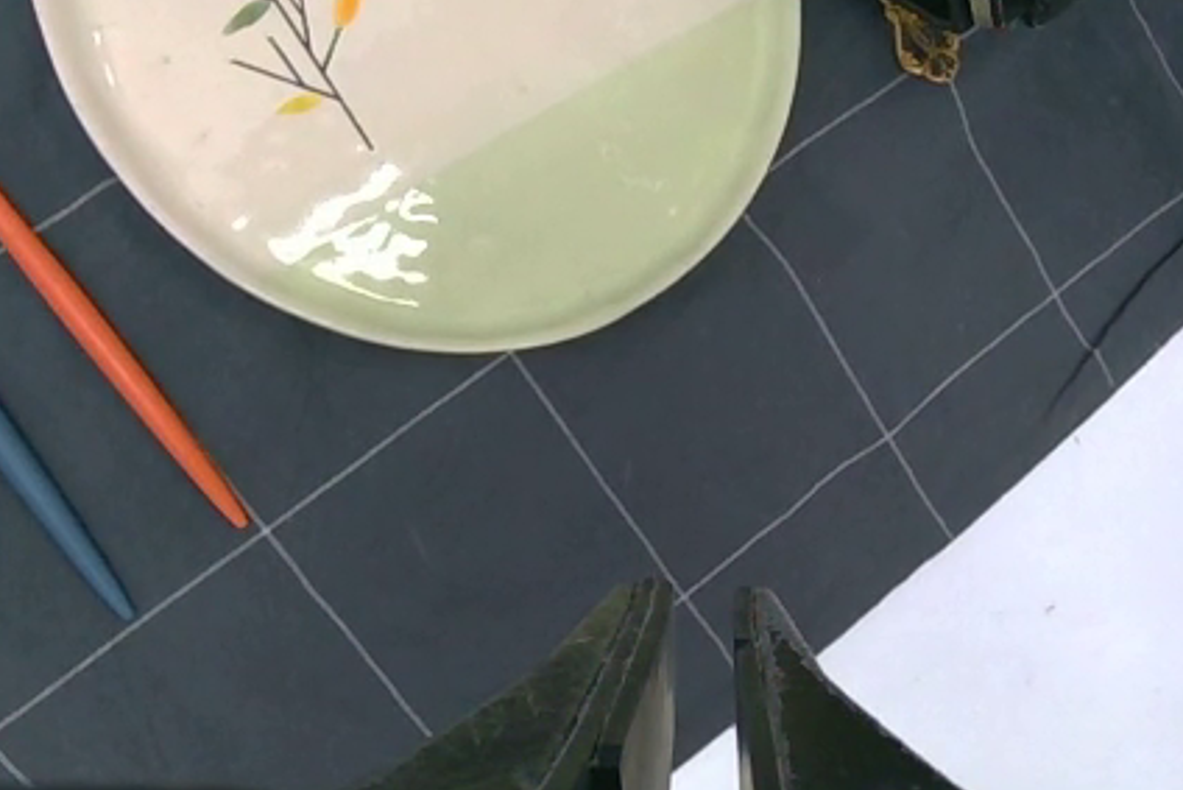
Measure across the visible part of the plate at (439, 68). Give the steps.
Real size ≈ 20.4 cm
Edges: (59, 76), (793, 76)
Size in pixels = 793 - 59 = 734 px
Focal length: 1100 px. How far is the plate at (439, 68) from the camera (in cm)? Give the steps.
Distance = focal length · real size / size in pixels = 1100 · 20.4 / 734 = 30.6 cm
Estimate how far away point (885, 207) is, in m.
0.367
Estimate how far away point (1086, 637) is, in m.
0.409
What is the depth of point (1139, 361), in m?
0.409
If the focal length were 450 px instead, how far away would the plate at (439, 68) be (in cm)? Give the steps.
Distance = focal length · real size / size in pixels = 450 · 20.4 / 734 = 12.5 cm
